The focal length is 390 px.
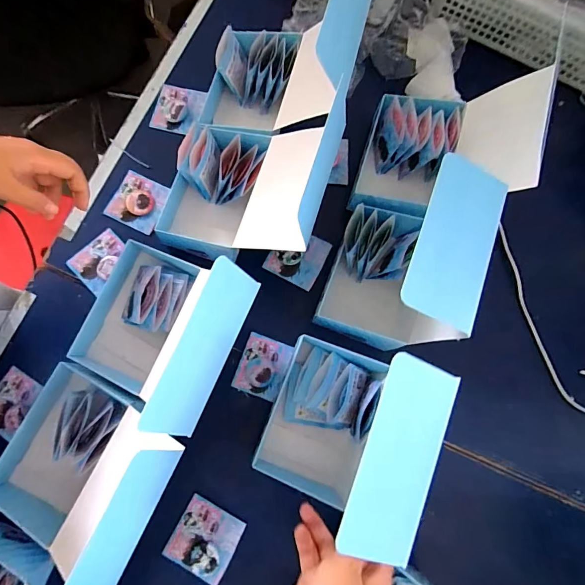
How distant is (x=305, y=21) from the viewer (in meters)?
0.505

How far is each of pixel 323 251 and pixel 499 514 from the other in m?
0.356

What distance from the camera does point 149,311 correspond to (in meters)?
0.415

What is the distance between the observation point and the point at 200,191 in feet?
1.576

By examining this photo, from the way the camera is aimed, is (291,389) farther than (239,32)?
No

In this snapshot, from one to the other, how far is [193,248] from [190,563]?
34.6 centimetres

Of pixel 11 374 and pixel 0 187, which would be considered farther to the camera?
pixel 11 374

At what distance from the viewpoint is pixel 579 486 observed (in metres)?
0.491

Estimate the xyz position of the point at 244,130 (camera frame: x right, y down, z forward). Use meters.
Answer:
(-0.059, -0.191, 0.456)

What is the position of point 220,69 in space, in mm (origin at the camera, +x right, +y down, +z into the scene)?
(-93, -281, 485)

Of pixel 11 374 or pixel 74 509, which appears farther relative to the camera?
pixel 11 374

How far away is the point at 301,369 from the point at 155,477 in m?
0.207

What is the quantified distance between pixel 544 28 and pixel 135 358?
0.676 m

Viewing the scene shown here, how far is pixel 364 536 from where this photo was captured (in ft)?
0.871

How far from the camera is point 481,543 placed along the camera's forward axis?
0.428 metres

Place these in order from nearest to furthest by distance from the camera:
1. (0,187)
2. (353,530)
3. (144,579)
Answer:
(353,530) < (0,187) < (144,579)

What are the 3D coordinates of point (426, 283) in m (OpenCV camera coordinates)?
(0.105, -0.007, 0.316)

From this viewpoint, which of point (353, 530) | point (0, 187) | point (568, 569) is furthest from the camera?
point (568, 569)

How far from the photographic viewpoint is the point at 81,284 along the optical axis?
465 mm

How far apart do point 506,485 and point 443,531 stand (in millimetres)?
93

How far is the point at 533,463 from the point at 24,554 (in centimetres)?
59.5

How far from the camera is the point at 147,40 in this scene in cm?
109.9

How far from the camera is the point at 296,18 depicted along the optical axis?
0.529 meters
